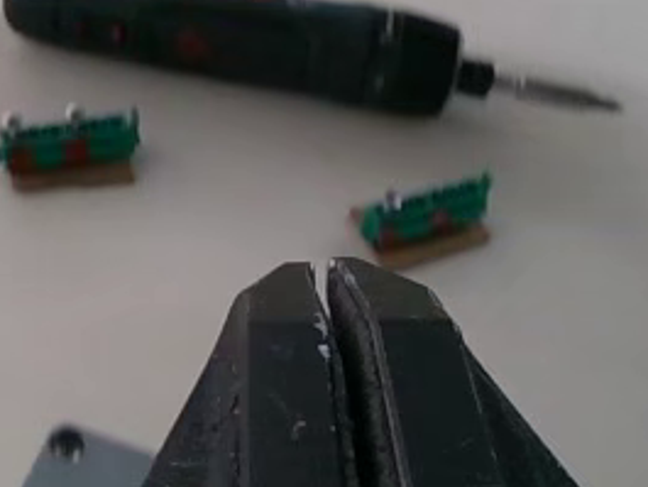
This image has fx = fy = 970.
[request] Farther one, the spot at pixel x=509, y=214 or the spot at pixel x=504, y=463? Use a full sentence.
[reply] Of the spot at pixel x=509, y=214 and the spot at pixel x=504, y=463, the more remote from the camera is the spot at pixel x=509, y=214.
[request] Work out how far the spot at pixel x=314, y=466 is from the camera's viewpoint. Use a full sentence.
[reply] From where the picture was taken, the spot at pixel x=314, y=466 is about 0.064 metres away.
[request] Please tell me the depth of the spot at pixel x=341, y=91 as seen from the camera. Use a full sentence.
[reply] The z-distance from the camera to the spot at pixel x=341, y=91 is 0.364 metres.
[request] Determine whether the spot at pixel x=526, y=111 is located at a distance greater than 0.82 metres from the camera. True or false?
[reply] False
[request] Which is more close to camera, the spot at pixel x=431, y=74 or the spot at pixel x=372, y=346? Use a full sentence.
[reply] Of the spot at pixel x=431, y=74 and the spot at pixel x=372, y=346, nearest the camera position is the spot at pixel x=372, y=346.
